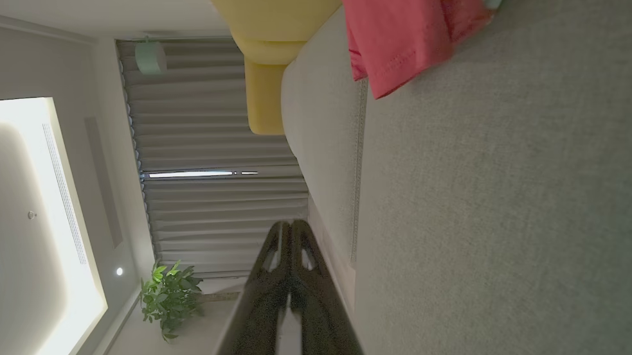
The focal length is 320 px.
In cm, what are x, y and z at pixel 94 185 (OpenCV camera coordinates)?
(-233.3, 7.9, 311.8)

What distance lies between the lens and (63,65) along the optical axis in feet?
9.00

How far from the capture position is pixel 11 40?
2.17m

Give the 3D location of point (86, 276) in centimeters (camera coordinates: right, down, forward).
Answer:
(-233.3, 99.9, 292.1)

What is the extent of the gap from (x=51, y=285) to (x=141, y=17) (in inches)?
94.00

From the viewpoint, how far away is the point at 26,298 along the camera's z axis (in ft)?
7.25

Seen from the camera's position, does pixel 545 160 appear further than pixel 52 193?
No

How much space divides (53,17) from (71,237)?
191.3 centimetres

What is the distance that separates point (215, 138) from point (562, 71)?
3744 mm

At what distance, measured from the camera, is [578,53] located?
0.13m

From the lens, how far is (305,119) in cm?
98.3

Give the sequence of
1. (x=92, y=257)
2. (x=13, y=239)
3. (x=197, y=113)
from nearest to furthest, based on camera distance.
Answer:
(x=13, y=239) < (x=92, y=257) < (x=197, y=113)

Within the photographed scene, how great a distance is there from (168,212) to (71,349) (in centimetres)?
173.0

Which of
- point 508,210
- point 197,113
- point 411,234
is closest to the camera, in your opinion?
point 508,210

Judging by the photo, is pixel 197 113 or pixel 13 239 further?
pixel 197 113

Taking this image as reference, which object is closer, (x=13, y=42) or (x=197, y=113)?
(x=13, y=42)

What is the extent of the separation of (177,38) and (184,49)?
0.13 m

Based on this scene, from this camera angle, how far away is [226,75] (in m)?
3.48

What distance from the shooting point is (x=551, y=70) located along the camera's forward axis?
5.41 inches

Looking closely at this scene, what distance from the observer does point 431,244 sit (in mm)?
220

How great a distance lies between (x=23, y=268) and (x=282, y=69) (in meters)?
2.64

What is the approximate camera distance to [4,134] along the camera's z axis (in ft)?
7.05

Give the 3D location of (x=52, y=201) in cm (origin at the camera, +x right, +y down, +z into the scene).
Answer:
(-237.1, 20.9, 260.2)
